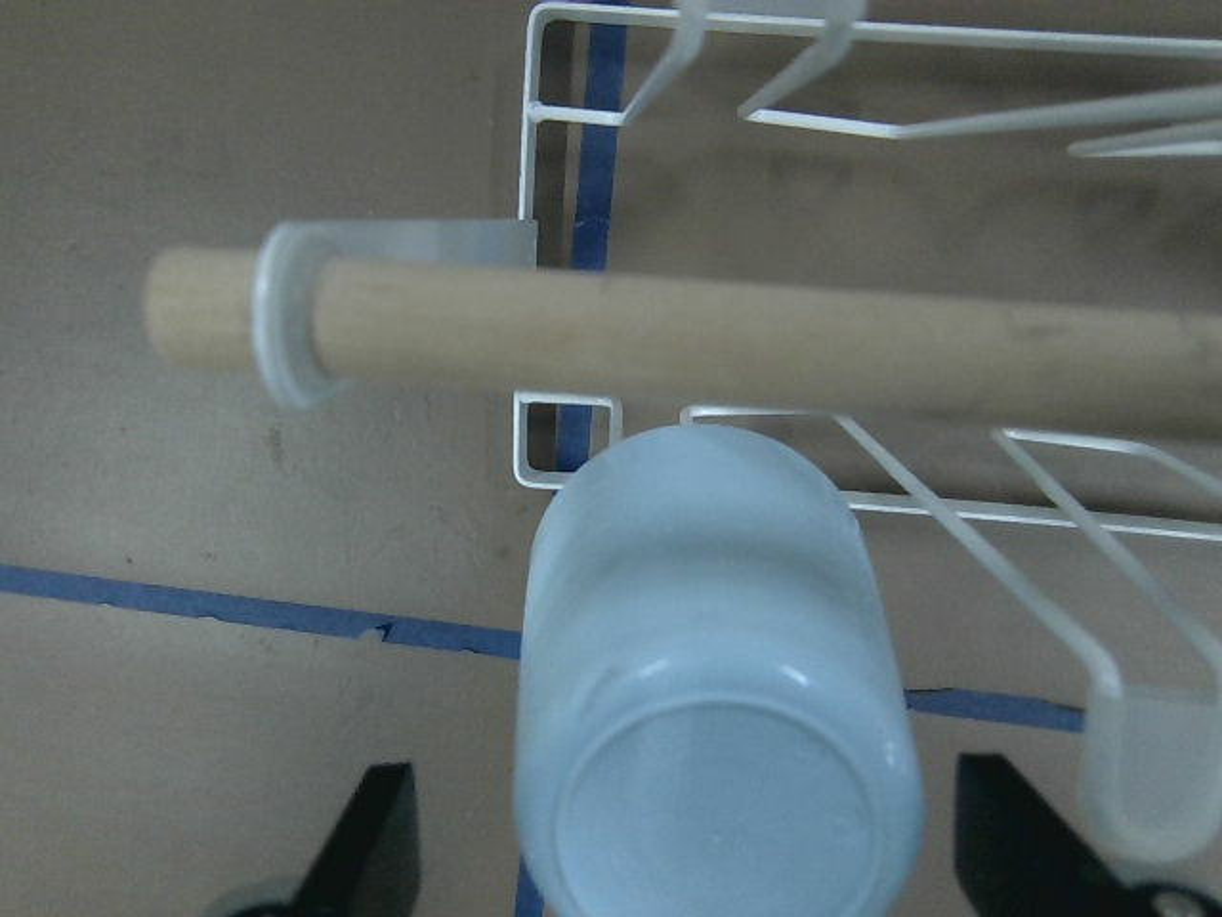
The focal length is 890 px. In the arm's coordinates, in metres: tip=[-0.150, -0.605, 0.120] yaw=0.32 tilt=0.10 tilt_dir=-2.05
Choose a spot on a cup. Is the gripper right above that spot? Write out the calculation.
Cup: pixel (718, 765)
Going straight down, the gripper lands at: (680, 778)
Gap right in the picture ~ 0.006 m
Gap up in the picture ~ 0.024 m
Picture right, in the arm's axes = (cos(yaw), sin(yaw)) = (cos(0.32), sin(0.32)) = (0.949, 0.315)
Picture up, in the arm's axes = (-sin(yaw), cos(yaw)) = (-0.315, 0.949)
Move = gap right * picture right + gap up * picture up = 0.006 * (0.949, 0.315) + 0.024 * (-0.315, 0.949) = (-0.002, 0.025) m
New position = tip + move = (-0.150, -0.605) + (-0.002, 0.025) = (-0.152, -0.580) m
Length of the move = sqrt((-0.002)**2 + 0.025**2) = 0.025 m
Lined up (within 0.02 m)? 0.025 >= 0.02, so no
